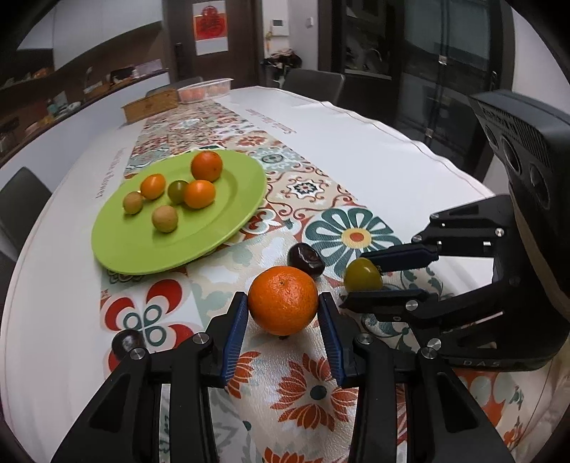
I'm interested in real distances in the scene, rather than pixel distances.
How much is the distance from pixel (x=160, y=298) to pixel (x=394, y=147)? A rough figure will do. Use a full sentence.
The segment joining pixel (x=160, y=298) and pixel (x=394, y=147) has a length of 44 cm.
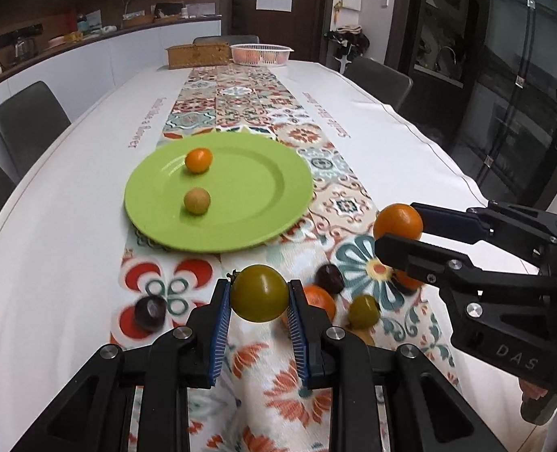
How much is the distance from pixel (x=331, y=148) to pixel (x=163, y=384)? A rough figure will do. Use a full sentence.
The segment joining pixel (x=331, y=148) and pixel (x=163, y=384) has a length of 40 cm.
